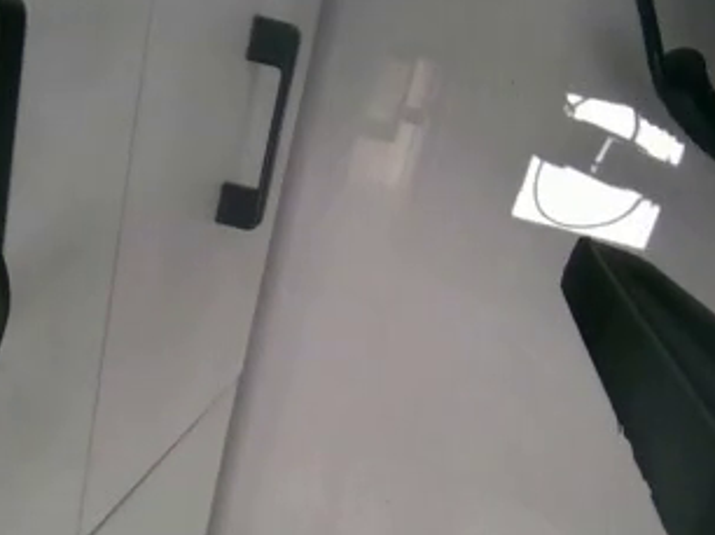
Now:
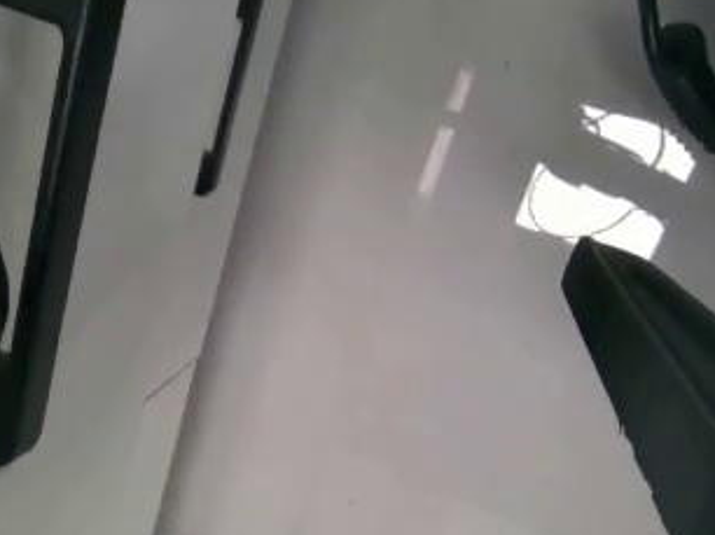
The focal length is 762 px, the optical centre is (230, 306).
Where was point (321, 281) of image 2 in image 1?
[346, 293]
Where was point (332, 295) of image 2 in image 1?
[358, 305]
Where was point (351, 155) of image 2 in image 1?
[370, 173]
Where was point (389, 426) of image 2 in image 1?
[418, 426]
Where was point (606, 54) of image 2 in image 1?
[607, 69]
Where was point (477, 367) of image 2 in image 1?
[500, 367]
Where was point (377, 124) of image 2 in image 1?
[393, 143]
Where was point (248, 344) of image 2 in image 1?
[279, 356]
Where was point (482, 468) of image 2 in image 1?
[509, 461]
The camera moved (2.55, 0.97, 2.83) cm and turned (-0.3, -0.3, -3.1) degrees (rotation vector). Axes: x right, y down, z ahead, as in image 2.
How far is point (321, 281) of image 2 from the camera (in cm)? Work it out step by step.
Match in image 1: (346, 293)
Lens distortion: small
Without the rotation = (346, 293) rotated by (0.3, 0.3, 3.1) degrees = (351, 295)
Shift in x = 351 - 321 = 30 px
Pixels from centre = 351 - 230 = 121 px
Depth = (focal length * move right - pixels from centre * move ahead) / shift = (762 * 2.55 - 121 * 2.83) / 30 = (1943.1 - 342.43) / 30 = 1600.67 / 30 = 53.4 cm
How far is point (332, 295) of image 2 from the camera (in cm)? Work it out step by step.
Match in image 1: (358, 305)
Lens distortion: small
Without the rotation = (358, 305) rotated by (0.3, 0.3, 3.1) degrees = (362, 308)
Shift in x = 362 - 332 = 30 px
Pixels from centre = 362 - 230 = 132 px
Depth = (focal length * move right - pixels from centre * move ahead) / shift = (762 * 2.55 - 132 * 2.83) / 30 = (1943.1 - 373.56) / 30 = 1569.54 / 30 = 52.3 cm
